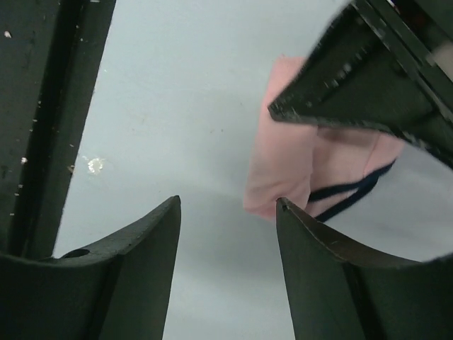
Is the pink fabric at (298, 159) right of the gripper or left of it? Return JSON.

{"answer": "right"}

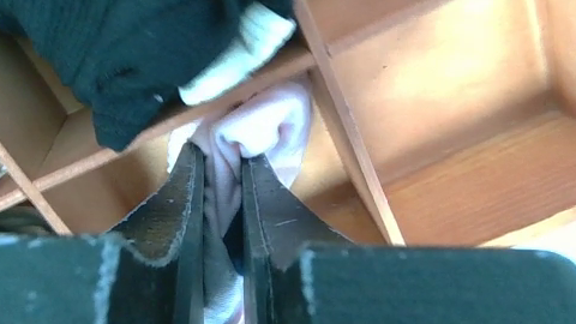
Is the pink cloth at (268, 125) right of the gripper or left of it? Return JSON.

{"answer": "right"}

